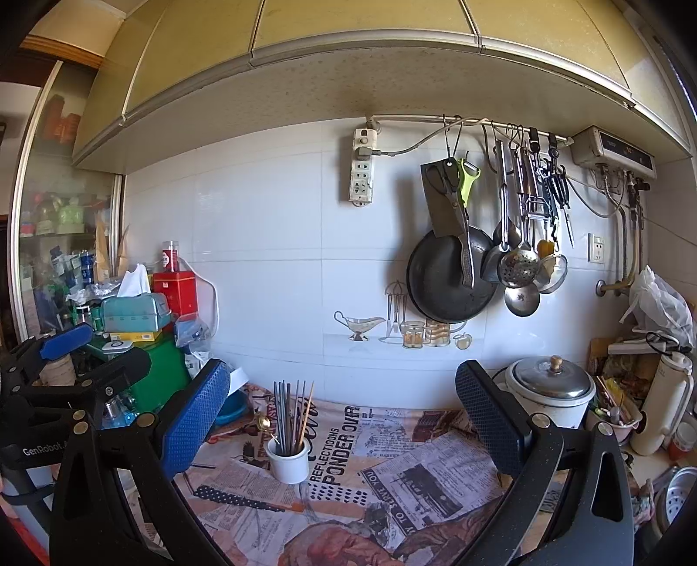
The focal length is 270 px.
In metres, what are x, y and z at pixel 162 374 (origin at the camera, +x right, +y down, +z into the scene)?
(-0.485, 0.236, 0.588)

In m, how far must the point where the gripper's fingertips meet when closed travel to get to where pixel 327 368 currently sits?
0.63

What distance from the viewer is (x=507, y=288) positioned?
0.55m

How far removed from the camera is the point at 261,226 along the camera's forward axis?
71.0 centimetres

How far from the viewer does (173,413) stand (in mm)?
74

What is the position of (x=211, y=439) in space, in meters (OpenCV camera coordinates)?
(-0.346, 0.407, 0.578)

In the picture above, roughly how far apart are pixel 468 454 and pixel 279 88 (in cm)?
96.2

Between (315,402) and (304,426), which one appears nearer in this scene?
(304,426)

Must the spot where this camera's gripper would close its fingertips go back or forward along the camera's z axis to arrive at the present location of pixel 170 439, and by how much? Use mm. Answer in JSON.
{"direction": "back", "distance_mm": 64}

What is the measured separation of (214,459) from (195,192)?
2.570ft

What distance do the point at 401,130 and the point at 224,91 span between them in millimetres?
439

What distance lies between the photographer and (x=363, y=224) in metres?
0.66

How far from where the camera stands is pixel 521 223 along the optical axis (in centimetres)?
48.9

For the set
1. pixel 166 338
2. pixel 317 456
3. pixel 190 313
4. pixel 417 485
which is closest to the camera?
pixel 417 485

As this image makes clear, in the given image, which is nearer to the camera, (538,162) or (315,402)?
(538,162)

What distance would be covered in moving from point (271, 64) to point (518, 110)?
55.3 centimetres

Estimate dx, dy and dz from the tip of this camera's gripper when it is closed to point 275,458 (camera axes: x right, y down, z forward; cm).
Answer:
(-13.0, 30.5, 32.0)

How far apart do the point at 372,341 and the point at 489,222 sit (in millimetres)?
433

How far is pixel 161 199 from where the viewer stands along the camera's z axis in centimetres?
77.5

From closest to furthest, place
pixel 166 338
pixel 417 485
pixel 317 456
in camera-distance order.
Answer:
pixel 417 485 → pixel 317 456 → pixel 166 338

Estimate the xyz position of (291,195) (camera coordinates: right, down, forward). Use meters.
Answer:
(-0.130, -0.246, 0.681)

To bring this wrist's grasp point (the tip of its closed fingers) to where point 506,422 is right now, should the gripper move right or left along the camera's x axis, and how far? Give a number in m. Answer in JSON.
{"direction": "right", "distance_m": 0.056}

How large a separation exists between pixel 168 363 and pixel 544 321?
1.06 m

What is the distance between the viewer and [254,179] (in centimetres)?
69.5

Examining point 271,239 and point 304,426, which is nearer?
point 304,426

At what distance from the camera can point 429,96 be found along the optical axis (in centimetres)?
46.6

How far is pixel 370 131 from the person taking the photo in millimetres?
575
